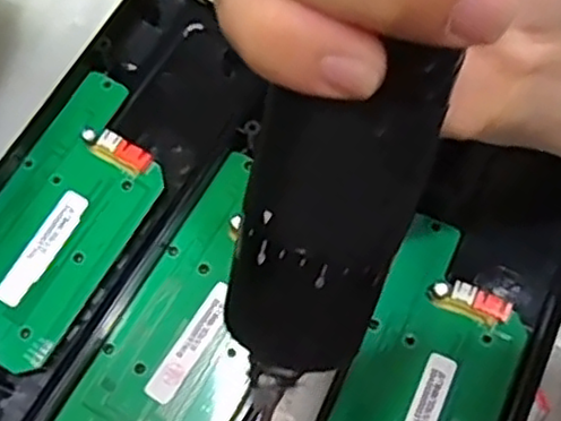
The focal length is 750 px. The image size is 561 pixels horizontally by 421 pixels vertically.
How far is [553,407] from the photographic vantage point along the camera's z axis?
281mm

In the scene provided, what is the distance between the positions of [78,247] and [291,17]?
0.19 m

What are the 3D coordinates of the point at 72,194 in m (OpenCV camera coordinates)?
(-0.081, -0.006, 0.293)

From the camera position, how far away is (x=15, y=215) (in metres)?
0.29

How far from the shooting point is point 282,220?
0.488ft

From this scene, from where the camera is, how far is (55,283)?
282 mm

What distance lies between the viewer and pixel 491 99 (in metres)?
0.16

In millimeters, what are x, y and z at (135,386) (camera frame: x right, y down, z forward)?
(-53, 64, 270)

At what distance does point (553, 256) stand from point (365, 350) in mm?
84

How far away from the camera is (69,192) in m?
0.29

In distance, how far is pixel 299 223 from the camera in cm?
14.8

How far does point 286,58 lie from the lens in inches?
4.96

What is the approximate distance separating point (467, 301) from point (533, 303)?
0.104 ft

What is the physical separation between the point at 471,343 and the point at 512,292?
30 mm

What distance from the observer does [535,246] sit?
294 millimetres

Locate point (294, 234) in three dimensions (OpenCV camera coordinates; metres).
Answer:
(0.003, 0.005, 0.149)

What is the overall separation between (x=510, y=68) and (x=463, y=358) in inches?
5.63
